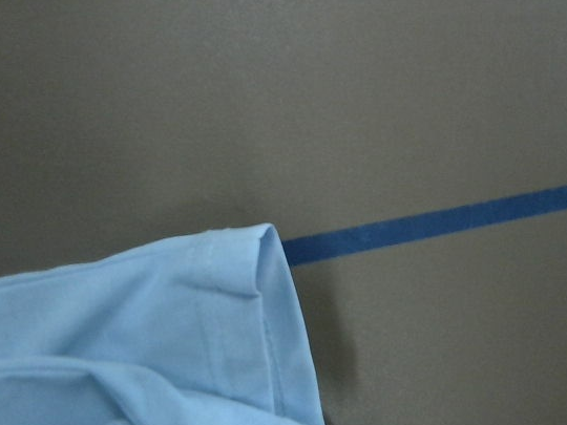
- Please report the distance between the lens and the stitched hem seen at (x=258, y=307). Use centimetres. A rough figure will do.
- The camera is 16 cm from the stitched hem seen at (x=258, y=307).
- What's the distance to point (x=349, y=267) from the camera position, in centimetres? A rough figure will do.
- Roughly 18 cm from the viewpoint.
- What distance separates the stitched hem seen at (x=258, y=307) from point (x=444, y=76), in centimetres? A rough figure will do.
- I'd say 11 cm.
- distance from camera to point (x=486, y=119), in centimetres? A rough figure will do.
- Approximately 19 cm.
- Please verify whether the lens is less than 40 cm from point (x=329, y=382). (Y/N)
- Y
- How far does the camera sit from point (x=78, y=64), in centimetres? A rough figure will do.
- Depth: 16 cm.
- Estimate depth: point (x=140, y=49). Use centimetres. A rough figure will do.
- Maybe 16 cm.
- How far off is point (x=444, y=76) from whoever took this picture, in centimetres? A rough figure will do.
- About 19 cm from the camera.
